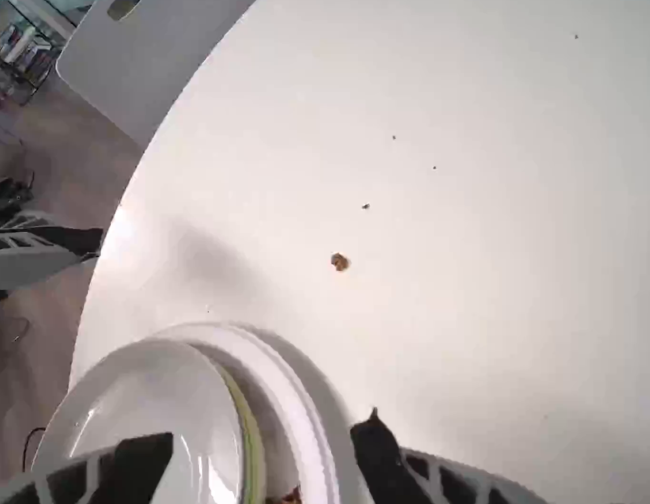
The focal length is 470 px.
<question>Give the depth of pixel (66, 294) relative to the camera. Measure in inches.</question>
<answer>It's roughly 81.3in from the lens.</answer>
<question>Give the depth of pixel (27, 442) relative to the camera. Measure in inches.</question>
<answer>It's roughly 64.2in from the lens.</answer>
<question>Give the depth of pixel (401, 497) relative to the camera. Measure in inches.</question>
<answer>It's roughly 3.4in from the lens.</answer>
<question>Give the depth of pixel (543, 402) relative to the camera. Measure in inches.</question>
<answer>It's roughly 7.7in from the lens.</answer>
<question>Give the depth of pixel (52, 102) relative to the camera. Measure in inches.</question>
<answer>It's roughly 154.3in from the lens.</answer>
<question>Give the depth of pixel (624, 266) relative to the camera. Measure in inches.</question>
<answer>It's roughly 8.2in from the lens.</answer>
